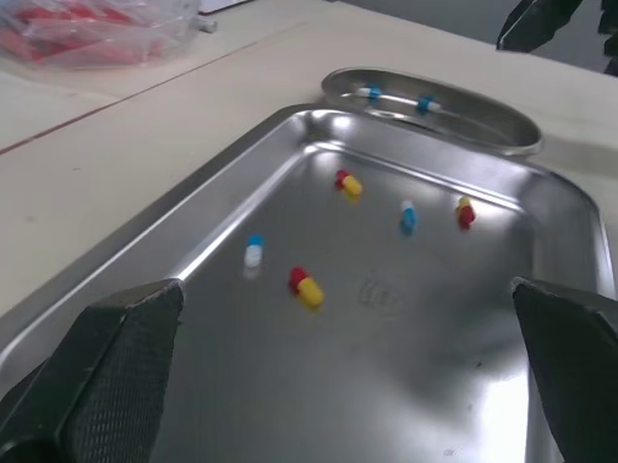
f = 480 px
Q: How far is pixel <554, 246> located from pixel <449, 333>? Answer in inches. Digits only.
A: 4.0
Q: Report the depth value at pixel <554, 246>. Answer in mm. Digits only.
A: 270
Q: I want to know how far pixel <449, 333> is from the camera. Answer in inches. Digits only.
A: 8.4
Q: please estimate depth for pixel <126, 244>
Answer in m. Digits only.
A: 0.196
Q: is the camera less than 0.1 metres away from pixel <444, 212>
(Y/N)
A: N
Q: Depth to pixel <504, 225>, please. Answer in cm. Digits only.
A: 29.4
